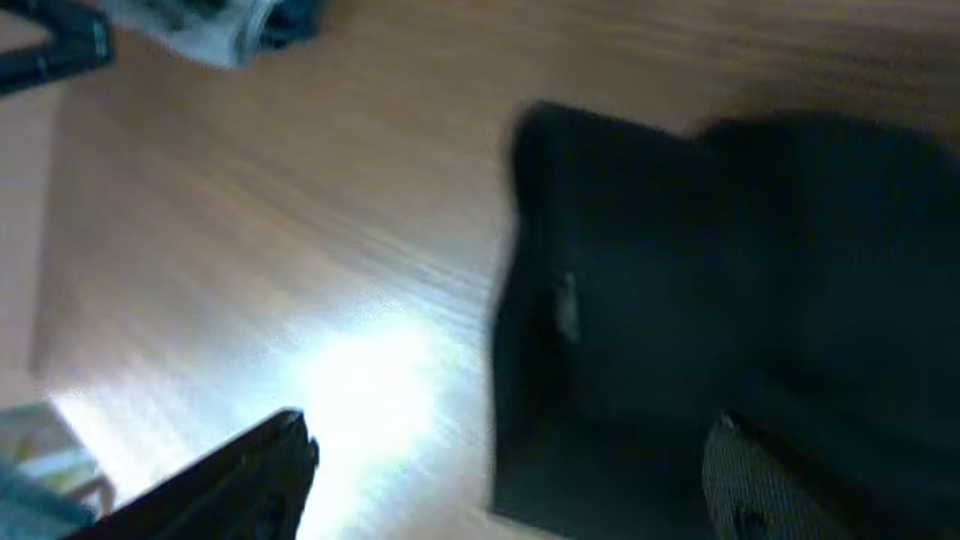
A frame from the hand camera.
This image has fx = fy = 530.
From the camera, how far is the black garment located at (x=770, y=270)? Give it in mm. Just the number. 163
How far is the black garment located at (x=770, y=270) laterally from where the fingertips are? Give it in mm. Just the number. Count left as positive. -81
